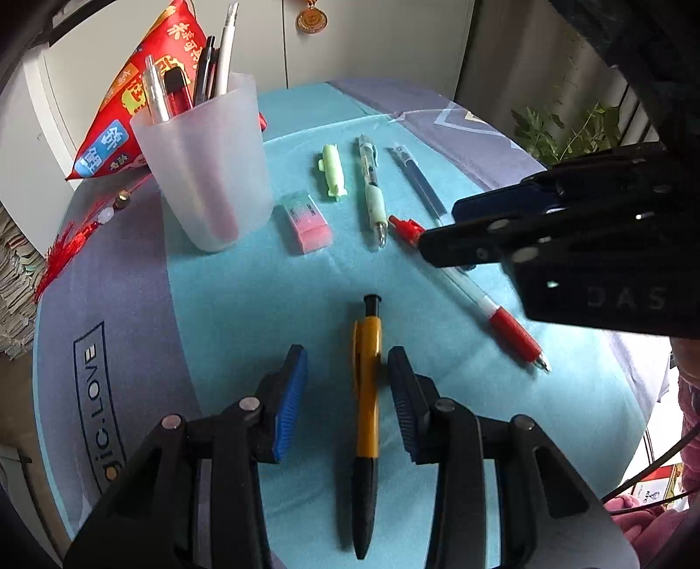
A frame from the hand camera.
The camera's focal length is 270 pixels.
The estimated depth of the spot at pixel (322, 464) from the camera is 9.9 centimetres.
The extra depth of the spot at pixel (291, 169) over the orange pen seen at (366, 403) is 9.5 centimetres.
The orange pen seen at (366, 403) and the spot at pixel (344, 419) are 1.4 centimetres apart.
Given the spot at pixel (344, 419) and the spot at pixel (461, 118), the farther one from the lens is the spot at pixel (461, 118).
